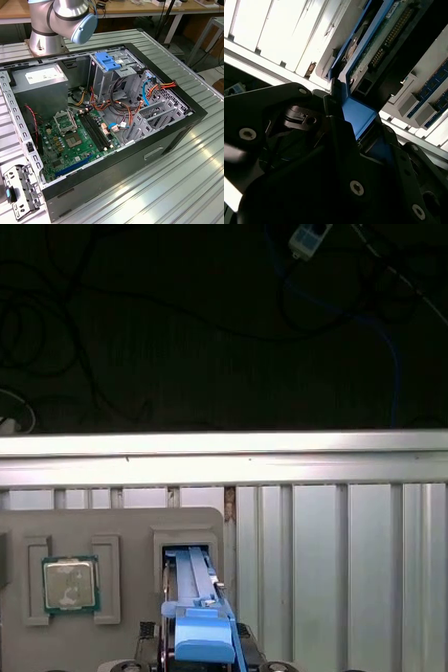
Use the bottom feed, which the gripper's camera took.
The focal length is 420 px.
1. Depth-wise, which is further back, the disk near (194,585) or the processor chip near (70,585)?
Of the pair the disk near (194,585) and the processor chip near (70,585), the one farther out is the processor chip.
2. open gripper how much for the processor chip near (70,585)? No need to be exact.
From the image, the width of the processor chip near (70,585) is estimated at 4 cm.
